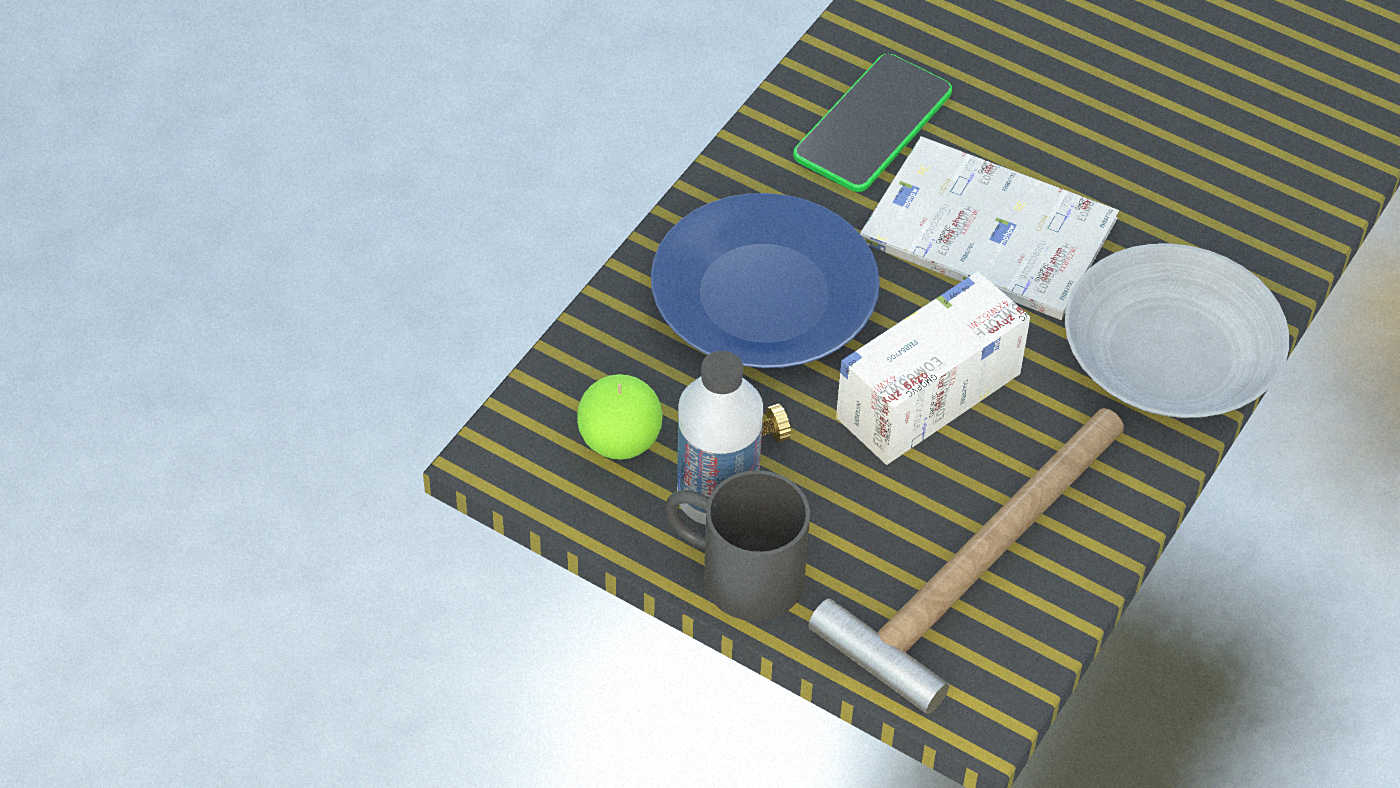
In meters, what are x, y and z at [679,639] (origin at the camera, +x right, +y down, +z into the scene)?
(-0.022, 0.267, 3.007)

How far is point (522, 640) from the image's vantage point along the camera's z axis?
118.20 inches

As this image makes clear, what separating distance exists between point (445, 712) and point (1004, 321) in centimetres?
103.8

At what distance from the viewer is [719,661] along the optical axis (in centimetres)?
299.0

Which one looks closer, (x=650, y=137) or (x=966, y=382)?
(x=966, y=382)

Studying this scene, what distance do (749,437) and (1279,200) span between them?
0.568 m

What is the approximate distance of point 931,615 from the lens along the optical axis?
2.025m

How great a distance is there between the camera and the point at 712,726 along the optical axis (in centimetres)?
294.0

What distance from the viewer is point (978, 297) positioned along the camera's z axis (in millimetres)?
2143

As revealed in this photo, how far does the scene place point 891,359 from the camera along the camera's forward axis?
6.903ft

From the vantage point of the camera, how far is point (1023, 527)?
6.822 ft

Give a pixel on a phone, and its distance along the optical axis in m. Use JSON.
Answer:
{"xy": [872, 122], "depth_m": 2.345}

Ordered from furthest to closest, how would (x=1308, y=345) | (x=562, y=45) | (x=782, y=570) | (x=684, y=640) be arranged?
(x=562, y=45)
(x=1308, y=345)
(x=684, y=640)
(x=782, y=570)

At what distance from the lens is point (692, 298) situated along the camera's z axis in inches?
87.57

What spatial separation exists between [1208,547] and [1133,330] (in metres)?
0.933

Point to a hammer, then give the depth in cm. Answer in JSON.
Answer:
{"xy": [958, 574], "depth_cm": 204.3}

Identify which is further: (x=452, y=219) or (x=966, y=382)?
(x=452, y=219)

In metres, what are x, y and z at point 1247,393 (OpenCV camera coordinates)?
(0.427, 0.000, 2.157)

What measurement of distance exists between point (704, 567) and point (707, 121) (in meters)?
1.507
